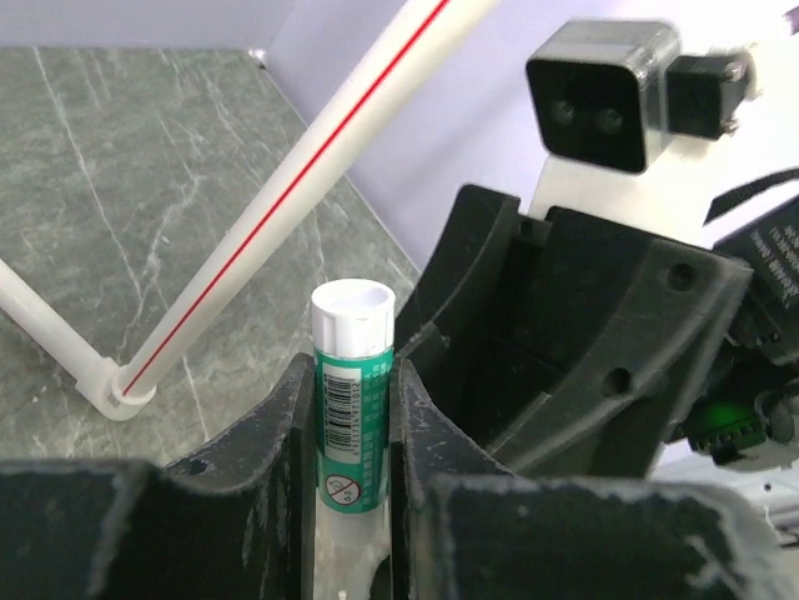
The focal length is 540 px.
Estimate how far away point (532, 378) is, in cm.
17.8
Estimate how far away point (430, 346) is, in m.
0.174
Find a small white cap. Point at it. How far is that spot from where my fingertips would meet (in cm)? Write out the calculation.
Where the fingertips would meet: pixel (361, 367), depth ≈ 14.9 cm
Small white cap: pixel (352, 303), depth ≈ 12.1 cm
Ahead = object depth − fingertip depth = 12.1 − 14.9 = -2.8 cm
Right of the fingertips ≈ -0.1 cm
Down from the fingertips ≈ -1.8 cm
Straight-line distance = √(ahead² + right² + down²) = √((-2.8)² + (-0.1)² + (-1.8)²) = 3.3 cm
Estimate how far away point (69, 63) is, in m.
0.590
